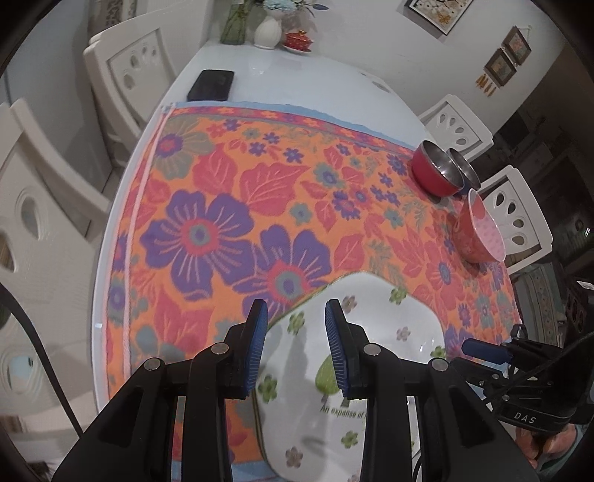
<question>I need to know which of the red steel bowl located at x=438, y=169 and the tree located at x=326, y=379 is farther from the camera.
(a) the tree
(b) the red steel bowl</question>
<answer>(b)</answer>
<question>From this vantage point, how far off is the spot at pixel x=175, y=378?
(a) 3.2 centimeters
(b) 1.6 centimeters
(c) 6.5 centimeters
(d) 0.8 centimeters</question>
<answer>(c)</answer>
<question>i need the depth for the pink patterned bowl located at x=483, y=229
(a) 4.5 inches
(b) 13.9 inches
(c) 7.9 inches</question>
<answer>(b)</answer>
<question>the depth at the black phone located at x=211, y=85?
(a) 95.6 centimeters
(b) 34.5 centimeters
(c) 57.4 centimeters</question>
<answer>(b)</answer>
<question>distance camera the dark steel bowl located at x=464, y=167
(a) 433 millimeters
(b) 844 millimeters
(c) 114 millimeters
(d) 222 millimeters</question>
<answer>(a)</answer>
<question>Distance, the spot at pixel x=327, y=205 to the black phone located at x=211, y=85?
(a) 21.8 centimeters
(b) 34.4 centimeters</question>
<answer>(b)</answer>
